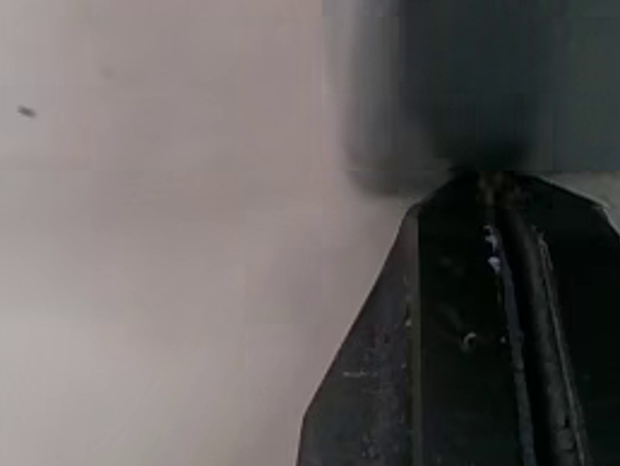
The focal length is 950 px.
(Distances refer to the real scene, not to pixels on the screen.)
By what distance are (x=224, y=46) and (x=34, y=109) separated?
0.069 ft

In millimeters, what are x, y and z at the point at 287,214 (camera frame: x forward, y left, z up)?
(99, 2, 2)

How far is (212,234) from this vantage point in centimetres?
9.8

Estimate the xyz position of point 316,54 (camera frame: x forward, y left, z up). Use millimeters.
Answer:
(105, -1, 20)

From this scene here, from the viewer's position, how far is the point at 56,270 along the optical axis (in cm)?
9.7

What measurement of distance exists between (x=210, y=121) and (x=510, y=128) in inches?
1.36

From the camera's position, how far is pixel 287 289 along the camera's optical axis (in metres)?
0.096

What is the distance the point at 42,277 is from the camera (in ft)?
0.317

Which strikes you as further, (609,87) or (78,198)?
(78,198)

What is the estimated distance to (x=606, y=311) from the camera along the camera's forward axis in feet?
0.229

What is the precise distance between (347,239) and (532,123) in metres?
0.025

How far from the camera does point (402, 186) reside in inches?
4.01

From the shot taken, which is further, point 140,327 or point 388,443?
point 140,327

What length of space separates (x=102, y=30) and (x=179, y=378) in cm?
4.0

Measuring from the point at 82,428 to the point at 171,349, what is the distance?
0.034ft

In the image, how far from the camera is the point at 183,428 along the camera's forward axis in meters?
0.091

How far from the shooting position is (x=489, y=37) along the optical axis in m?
0.067

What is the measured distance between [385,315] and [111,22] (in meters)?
0.051

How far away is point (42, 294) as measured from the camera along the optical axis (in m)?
0.096

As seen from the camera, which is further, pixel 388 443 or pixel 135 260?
pixel 135 260

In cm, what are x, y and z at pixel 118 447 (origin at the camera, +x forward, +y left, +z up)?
(9.0, 1.7, -1.9)
